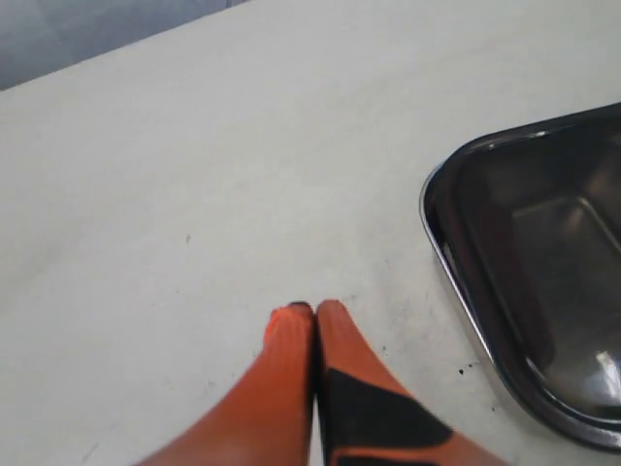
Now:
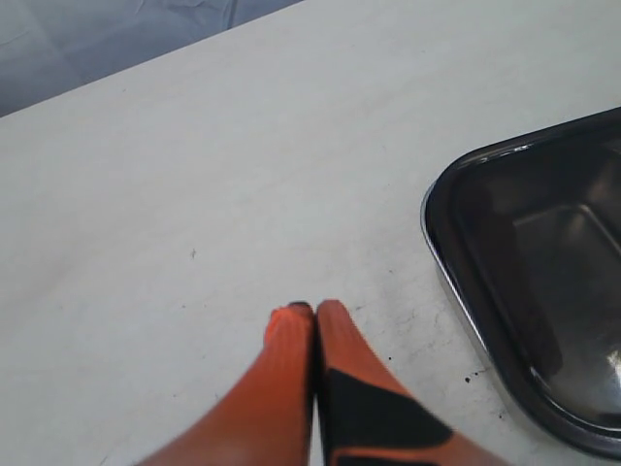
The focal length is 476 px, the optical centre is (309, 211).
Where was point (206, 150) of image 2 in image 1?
[201, 134]
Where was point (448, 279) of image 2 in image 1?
[446, 268]
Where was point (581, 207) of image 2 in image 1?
[580, 200]
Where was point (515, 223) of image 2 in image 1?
[515, 214]
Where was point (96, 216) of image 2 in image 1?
[88, 198]
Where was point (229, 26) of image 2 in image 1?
[228, 5]
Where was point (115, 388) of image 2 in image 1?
[106, 372]
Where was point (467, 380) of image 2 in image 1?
[461, 372]
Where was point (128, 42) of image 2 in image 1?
[123, 20]
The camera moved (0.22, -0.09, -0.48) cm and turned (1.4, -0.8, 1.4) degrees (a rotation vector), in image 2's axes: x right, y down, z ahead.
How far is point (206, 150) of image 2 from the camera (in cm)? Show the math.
In image 1: (201, 134)
Lens distortion: small
With the camera's turn undone = (201, 134) rotated by (-1.4, 0.8, -1.4) degrees = (207, 149)
Shift in x = 207 − 206 = 1 px, too small to triangulate
Depth by eye ≈ 38.9 cm
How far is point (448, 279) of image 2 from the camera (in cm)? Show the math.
In image 1: (446, 268)
Lens distortion: small
With the camera's turn undone = (446, 268) rotated by (-1.4, 0.8, -1.4) degrees = (455, 277)
Shift in x = 455 − 448 = 7 px, too small to triangulate
Depth by eye ≈ 23.1 cm
